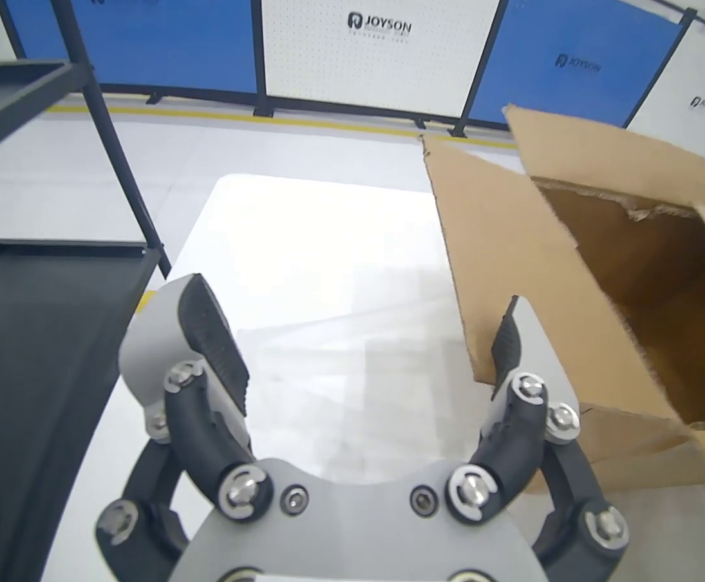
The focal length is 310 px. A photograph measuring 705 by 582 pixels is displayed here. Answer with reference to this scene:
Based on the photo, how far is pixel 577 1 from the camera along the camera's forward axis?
1718 millimetres

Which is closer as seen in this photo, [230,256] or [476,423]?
[476,423]

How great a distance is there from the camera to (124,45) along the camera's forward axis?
5.968 feet

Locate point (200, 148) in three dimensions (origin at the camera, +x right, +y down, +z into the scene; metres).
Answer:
(-0.908, -0.849, 1.800)

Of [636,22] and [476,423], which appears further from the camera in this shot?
[636,22]

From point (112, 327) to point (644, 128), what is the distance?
377.7 centimetres

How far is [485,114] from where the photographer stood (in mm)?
2285

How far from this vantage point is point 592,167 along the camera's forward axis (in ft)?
1.00

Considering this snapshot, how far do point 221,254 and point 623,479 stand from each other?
45.8 centimetres

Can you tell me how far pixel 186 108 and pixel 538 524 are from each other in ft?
8.94

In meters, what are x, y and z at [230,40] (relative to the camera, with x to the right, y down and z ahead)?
(-0.780, -1.593, 1.863)

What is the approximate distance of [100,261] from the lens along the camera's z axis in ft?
2.02

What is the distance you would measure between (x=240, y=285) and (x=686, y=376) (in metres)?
0.55

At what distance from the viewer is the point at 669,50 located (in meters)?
1.90

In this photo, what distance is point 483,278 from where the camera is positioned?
6.92 inches

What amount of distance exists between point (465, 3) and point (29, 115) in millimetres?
2380

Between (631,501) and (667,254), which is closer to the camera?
(631,501)

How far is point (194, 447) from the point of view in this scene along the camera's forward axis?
70mm

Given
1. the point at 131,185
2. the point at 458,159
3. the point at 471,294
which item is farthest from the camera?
the point at 131,185

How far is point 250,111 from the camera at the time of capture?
219.3 centimetres

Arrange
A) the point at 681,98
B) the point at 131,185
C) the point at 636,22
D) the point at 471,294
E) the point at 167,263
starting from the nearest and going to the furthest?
the point at 471,294
the point at 131,185
the point at 167,263
the point at 636,22
the point at 681,98

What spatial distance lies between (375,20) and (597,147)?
7.045 ft

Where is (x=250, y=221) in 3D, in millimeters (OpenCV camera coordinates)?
(-145, -100, 439)
